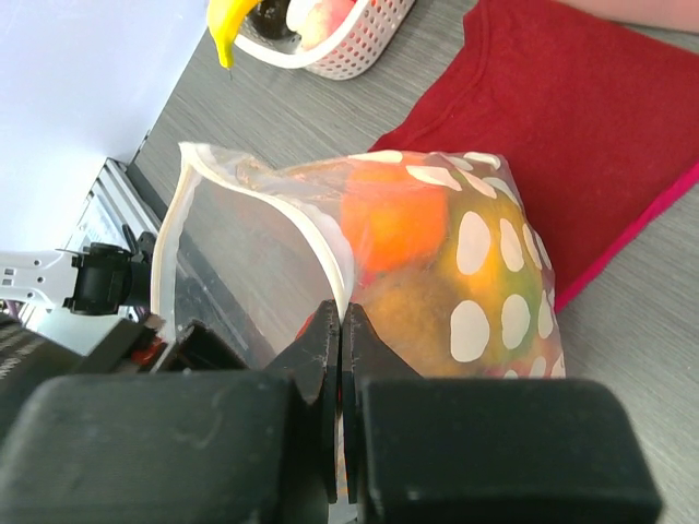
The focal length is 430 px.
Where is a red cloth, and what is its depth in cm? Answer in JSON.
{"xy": [585, 103], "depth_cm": 32.2}
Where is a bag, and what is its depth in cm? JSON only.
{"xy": [423, 239], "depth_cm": 17.9}
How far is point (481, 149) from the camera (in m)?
0.365
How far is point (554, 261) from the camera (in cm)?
32.2
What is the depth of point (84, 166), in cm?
75.2
